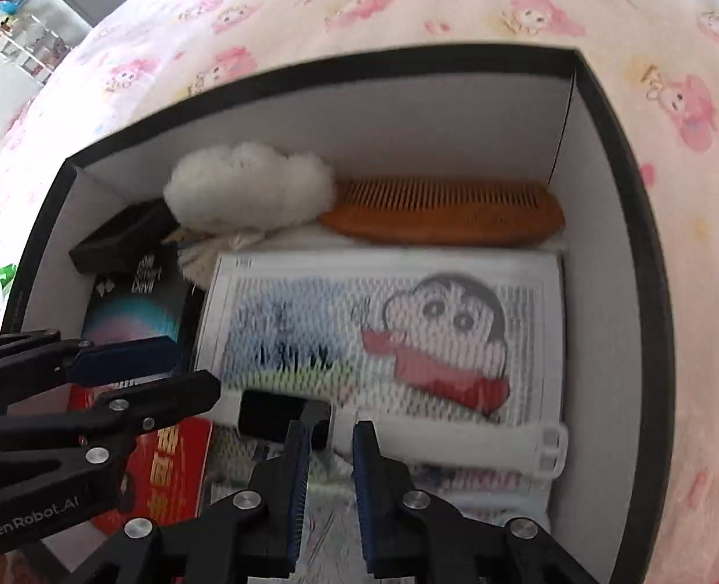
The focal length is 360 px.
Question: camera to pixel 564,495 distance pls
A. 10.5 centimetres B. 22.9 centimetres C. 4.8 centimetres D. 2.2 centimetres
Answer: A. 10.5 centimetres

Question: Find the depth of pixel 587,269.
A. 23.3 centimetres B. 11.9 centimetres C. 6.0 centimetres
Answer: B. 11.9 centimetres

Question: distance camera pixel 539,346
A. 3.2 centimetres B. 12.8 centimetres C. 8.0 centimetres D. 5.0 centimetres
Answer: B. 12.8 centimetres

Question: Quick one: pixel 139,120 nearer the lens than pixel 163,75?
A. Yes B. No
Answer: A. Yes

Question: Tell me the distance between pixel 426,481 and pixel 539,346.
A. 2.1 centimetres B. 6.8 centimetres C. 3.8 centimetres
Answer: B. 6.8 centimetres

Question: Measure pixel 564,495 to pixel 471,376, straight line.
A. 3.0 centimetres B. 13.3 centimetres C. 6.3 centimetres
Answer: C. 6.3 centimetres

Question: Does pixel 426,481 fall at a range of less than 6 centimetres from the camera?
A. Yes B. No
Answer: B. No

